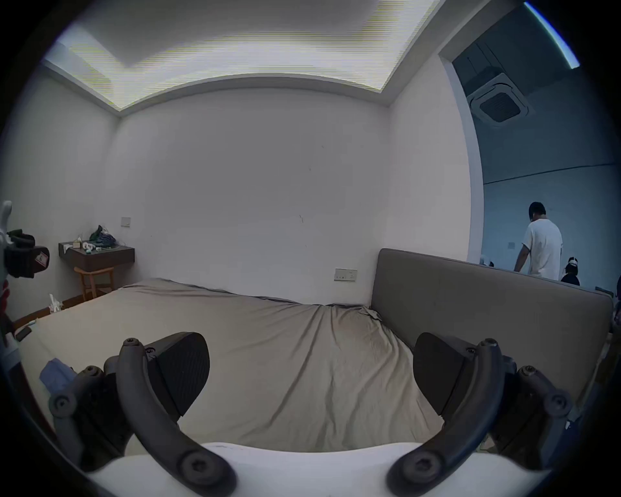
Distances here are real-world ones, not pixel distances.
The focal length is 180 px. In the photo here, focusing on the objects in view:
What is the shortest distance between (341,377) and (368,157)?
151.6 centimetres

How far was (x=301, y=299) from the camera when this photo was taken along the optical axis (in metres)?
1.427

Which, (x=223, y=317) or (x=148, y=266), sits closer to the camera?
(x=223, y=317)

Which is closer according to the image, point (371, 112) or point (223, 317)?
point (223, 317)

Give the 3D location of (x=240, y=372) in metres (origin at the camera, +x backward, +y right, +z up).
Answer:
(-0.559, -0.264, -0.465)

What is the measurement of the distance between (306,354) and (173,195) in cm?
159.4

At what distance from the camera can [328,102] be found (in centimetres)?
129.2

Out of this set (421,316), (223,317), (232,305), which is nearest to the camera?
(421,316)

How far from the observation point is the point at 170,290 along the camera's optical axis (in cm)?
113.3

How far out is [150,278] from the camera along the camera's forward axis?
1.249 metres

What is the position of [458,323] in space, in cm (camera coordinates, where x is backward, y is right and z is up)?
(-51.4, 56.3, -28.4)

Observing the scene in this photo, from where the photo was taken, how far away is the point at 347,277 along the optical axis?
4.702ft

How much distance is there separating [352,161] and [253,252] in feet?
3.496

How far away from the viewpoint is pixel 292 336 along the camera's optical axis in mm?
894

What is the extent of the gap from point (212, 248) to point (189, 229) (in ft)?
0.889

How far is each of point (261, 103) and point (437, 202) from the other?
5.172ft

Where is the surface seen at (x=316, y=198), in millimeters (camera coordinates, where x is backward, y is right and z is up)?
(-1363, 44, 386)

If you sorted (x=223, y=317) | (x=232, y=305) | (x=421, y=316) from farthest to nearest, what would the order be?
(x=232, y=305) > (x=223, y=317) > (x=421, y=316)

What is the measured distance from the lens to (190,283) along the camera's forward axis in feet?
4.441

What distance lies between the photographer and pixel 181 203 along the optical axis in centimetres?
128.6

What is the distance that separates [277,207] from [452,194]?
3.767 ft

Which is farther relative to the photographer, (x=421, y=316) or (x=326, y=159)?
(x=326, y=159)

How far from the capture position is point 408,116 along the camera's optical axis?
1.028m
